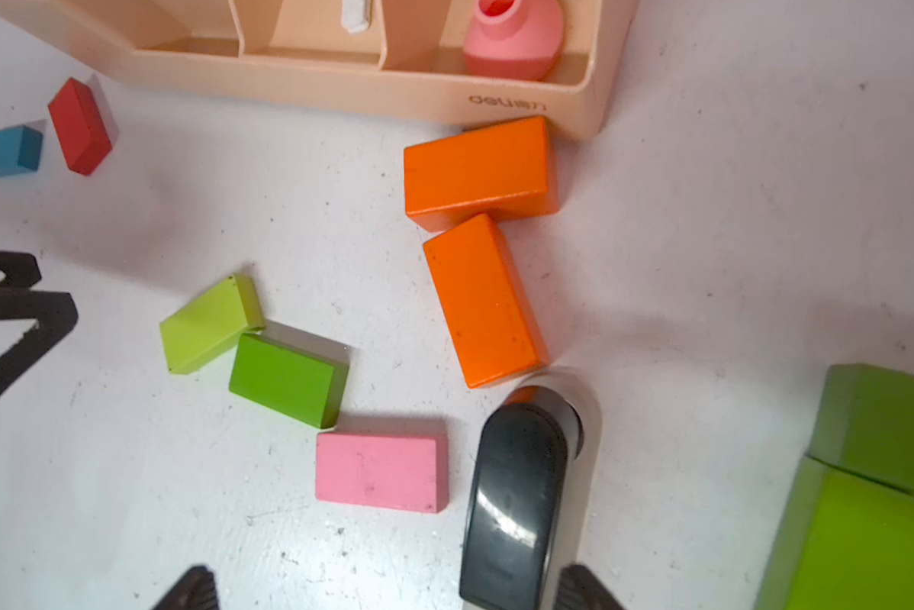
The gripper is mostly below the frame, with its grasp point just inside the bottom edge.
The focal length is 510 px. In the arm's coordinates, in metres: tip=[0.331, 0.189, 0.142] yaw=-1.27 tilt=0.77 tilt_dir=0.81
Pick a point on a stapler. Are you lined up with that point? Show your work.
Stapler: at (517, 509)
Where the gripper would land, going straight down: (497, 518)
Offset right in the image: about 0.006 m
Offset up in the image: about 0.003 m
Image right, in the arm's axes = (cos(yaw), sin(yaw)) = (cos(-1.27), sin(-1.27)) = (0.296, -0.955)
Image up, in the arm's axes = (-sin(yaw), cos(yaw)) = (0.955, 0.296)
Move = offset right * image right + offset up * image up = 0.006 * (0.296, -0.955) + 0.003 * (0.955, 0.296) = (0.005, -0.005) m
New position = tip + move = (0.331, 0.189) + (0.005, -0.005) = (0.336, 0.184) m
Length of the move = sqrt(0.005^2 + (-0.005)^2) = 0.007 m
Lined up (within 0.02 m)? 0.007 < 0.02, so yes
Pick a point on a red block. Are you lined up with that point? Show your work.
Red block: at (78, 125)
Where the gripper would land, going straight down: (497, 518)
Offset right in the image: about -0.294 m
Offset up in the image: about 0.207 m
Image right, in the arm's axes = (cos(yaw), sin(yaw)) = (cos(-1.27), sin(-1.27)) = (0.296, -0.955)
Image up, in the arm's axes = (-sin(yaw), cos(yaw)) = (0.955, 0.296)
Move = offset right * image right + offset up * image up = -0.294 * (0.296, -0.955) + 0.207 * (0.955, 0.296) = (0.111, 0.342) m
New position = tip + move = (0.331, 0.189) + (0.111, 0.342) = (0.442, 0.531) m
Length of the move = sqrt(0.111^2 + 0.342^2) = 0.360 m
Lined up (within 0.02 m)? 0.360 >= 0.02, so no
